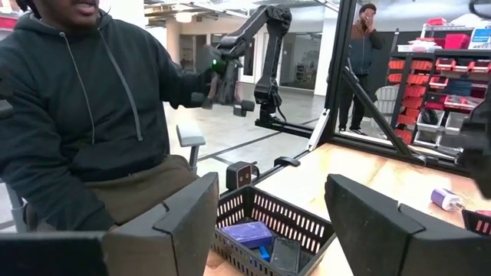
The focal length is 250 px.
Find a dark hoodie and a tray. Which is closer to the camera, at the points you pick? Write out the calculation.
Dark hoodie: pixel (93, 80), depth: about 44.1 cm
Tray: pixel (248, 205), depth: about 38.7 cm
Compare the depths: 38.7 < 44.1
Closer: tray
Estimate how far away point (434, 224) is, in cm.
6.1
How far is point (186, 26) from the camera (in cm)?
452.8
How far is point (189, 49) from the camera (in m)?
4.615
